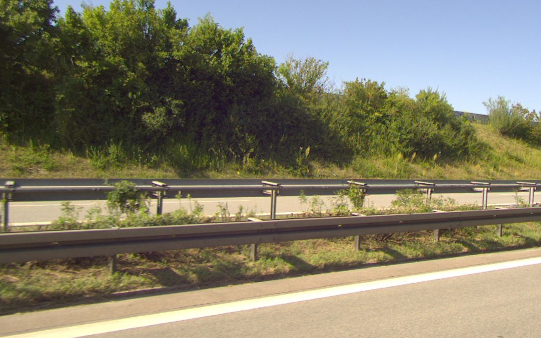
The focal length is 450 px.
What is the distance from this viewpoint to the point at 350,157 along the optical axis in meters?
30.2

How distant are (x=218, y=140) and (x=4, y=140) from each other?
1040 centimetres

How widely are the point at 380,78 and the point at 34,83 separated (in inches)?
981

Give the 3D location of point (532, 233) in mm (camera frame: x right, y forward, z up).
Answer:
(5768, 9974, -1374)

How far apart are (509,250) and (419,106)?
31391mm

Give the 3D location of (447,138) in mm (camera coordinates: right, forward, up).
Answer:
(14592, 37252, 2432)

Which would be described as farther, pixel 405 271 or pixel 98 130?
pixel 98 130

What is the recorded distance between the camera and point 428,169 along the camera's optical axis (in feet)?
109

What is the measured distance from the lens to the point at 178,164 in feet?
74.9

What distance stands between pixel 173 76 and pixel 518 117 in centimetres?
3873

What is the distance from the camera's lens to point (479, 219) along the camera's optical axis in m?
8.78

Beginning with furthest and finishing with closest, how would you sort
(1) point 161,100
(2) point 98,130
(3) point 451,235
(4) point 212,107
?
(4) point 212,107 → (1) point 161,100 → (2) point 98,130 → (3) point 451,235

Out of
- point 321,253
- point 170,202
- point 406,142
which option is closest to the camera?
point 170,202

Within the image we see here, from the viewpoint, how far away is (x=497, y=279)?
6348mm

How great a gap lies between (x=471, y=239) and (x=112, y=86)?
18687mm

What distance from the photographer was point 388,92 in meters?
34.6

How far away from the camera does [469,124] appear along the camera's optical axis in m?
39.9

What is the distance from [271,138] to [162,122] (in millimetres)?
7493

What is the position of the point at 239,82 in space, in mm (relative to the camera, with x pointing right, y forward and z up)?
(-1848, 26858, 5003)

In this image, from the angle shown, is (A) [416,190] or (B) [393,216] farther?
(A) [416,190]

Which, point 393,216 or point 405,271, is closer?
point 405,271

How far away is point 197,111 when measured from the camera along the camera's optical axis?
24.6 metres

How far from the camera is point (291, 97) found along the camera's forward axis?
2860cm
